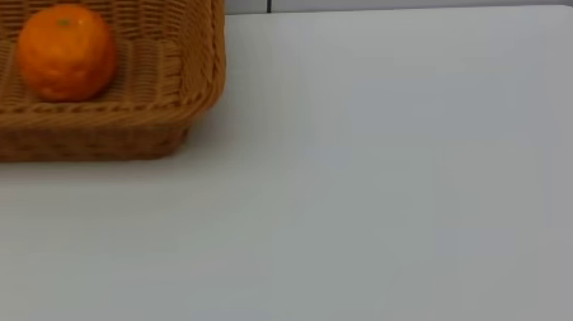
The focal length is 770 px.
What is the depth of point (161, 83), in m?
0.60
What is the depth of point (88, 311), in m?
0.46
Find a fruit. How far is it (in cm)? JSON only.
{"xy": [67, 50], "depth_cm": 55.1}
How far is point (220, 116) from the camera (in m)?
0.58
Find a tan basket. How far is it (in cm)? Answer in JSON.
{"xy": [163, 5], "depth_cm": 62.9}
